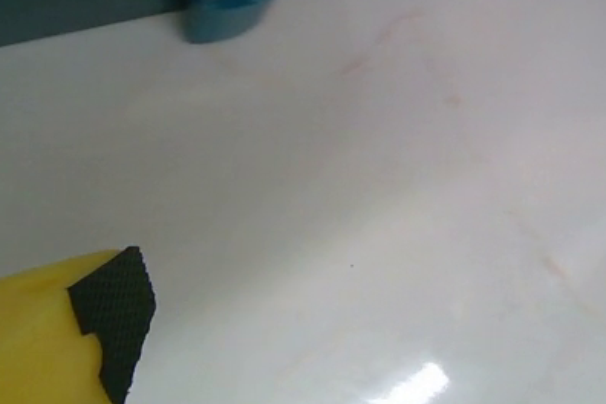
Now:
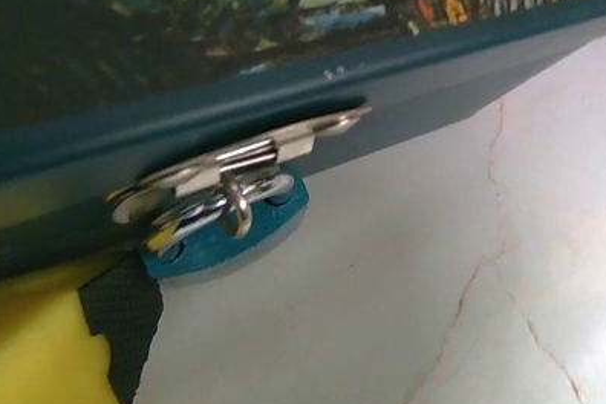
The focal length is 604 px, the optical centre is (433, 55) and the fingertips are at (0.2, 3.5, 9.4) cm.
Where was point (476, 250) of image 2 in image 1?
[397, 12]
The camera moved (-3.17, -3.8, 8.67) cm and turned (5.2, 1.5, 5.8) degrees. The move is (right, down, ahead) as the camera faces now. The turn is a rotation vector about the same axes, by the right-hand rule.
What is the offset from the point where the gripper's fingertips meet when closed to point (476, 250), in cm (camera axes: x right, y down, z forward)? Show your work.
In image 1: (397, 12)
Lens distortion: small
With the camera's turn undone = (397, 12) rotated by (-5.2, -1.5, -5.8) degrees = (380, 71)
Shift in y = 71 − 250 = -179 px
Pixels from centre = 71 − 55 = 16 px
Depth = (focal length × move down − pixels from centre × move ahead) ÷ shift = (604 × (-3.8) − 16 × 8.67) ÷ (-179) = (-2295.2 − 138.72) ÷ (-179) = -2433.92 ÷ (-179) = 13.6 cm
Right of the camera = (x − centre x) × depth ÷ focal length = (476 − 433) × 13.6 ÷ 604 = 1.0 cm
Down from the camera = (y − centre y) × depth ÷ focal length = (250 − 55) × 13.6 ÷ 604 = 4.4 cm
From the fingertips = (right, down, depth) − fingertips = (1.0, 4.4, 13.6) − (0.2, 3.5, 9.4) = (0.8, 0.9, 4.2) cm
Between the fingers? no
